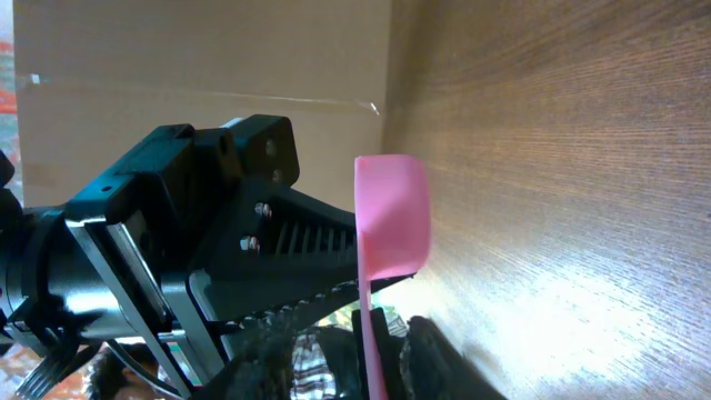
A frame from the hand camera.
<question>Camera distance of point (x=547, y=228) in millimeters? Reply in plain English.</question>
<answer>The depth is 284 mm.</answer>
<question>Would you say point (x=380, y=101) or point (x=526, y=192) is farther from the camera? Reply in plain English.</question>
<answer>The farther one is point (x=380, y=101).</answer>
<question>Say the depth of point (x=683, y=199). Measure in millimeters. Reply in plain English.</question>
<answer>About 184 mm.</answer>
<question>Distance of point (x=192, y=313) from the lens in millimeters? Reply in plain English.</question>
<answer>116 mm from the camera.</answer>
<question>Measure the straight-line distance from point (x=526, y=192) to point (x=366, y=189). Measure in millimeters. Reply in plain English.</question>
<answer>approx 243 mm</answer>
<question>Find the distance between point (x=366, y=189) and the camera. Measure in millimeters. Reply in plain English.</question>
<answer>Estimated at 119 mm.</answer>
